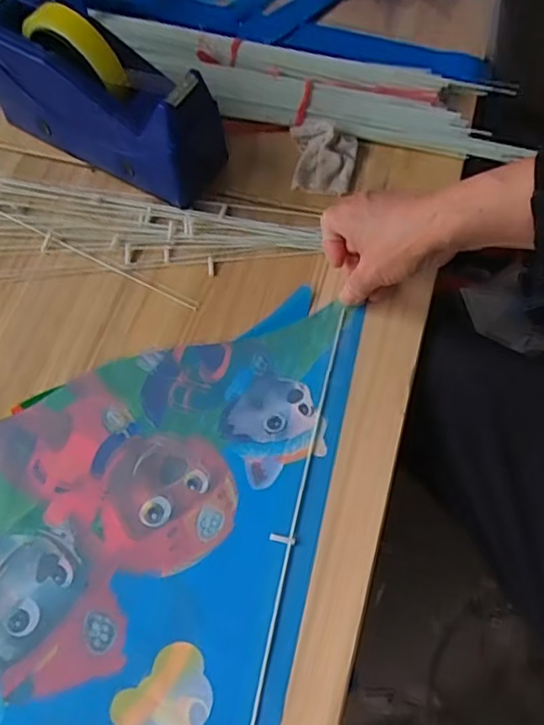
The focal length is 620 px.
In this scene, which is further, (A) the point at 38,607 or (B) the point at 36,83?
(B) the point at 36,83

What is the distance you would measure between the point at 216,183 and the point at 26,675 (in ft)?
1.312

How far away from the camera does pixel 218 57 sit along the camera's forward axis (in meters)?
0.615

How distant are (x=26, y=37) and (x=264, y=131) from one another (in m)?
0.205

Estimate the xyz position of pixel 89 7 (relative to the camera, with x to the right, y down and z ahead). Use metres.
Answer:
(-0.181, -0.350, 0.643)

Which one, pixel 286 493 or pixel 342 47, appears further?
pixel 342 47

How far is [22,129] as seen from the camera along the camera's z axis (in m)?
0.583

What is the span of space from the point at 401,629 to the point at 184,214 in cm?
64.2

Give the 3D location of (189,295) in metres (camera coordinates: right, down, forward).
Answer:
(-0.067, -0.053, 0.507)

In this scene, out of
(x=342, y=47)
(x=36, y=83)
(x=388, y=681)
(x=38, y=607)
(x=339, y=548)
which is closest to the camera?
(x=38, y=607)

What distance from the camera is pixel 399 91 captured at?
576mm

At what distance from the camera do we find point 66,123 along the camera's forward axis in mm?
538

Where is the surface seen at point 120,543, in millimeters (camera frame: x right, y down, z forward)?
(-103, 124, 420)

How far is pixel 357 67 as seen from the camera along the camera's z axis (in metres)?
0.592

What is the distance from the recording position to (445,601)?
864mm

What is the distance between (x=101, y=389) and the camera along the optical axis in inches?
18.51

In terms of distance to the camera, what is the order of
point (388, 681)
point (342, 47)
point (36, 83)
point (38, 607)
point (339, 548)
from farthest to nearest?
point (388, 681) → point (342, 47) → point (36, 83) → point (339, 548) → point (38, 607)

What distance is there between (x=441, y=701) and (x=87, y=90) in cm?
82.5

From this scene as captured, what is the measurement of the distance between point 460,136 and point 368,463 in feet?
0.982

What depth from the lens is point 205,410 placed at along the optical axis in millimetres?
463

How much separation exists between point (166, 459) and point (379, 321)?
0.641 ft

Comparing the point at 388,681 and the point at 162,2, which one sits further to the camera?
the point at 388,681

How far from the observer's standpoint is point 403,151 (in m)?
0.563
